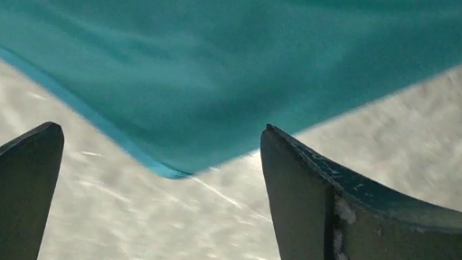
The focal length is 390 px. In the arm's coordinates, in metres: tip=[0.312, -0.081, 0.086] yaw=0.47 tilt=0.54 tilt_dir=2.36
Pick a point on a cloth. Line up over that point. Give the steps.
Cloth: pixel (222, 0)
Spot straight below the gripper: (191, 66)
Offset right in the picture ≈ 0.016 m
Offset up in the picture ≈ 0.038 m
Picture right, in the arm's axes = (cos(yaw), sin(yaw)) = (cos(0.47), sin(0.47)) = (0.892, 0.453)
Picture up, in the arm's axes = (-sin(yaw), cos(yaw)) = (-0.453, 0.892)
Move = offset right · picture right + offset up · picture up = 0.016 · (0.892, 0.453) + 0.038 · (-0.453, 0.892) = (-0.003, 0.041) m
New position = tip + move = (0.312, -0.081) + (-0.003, 0.041) = (0.309, -0.040) m
Length of the move = √((-0.003)² + 0.041²) = 0.041 m
Lined up to begin with (within 0.02 m)? 0.041 ≥ 0.02, so no
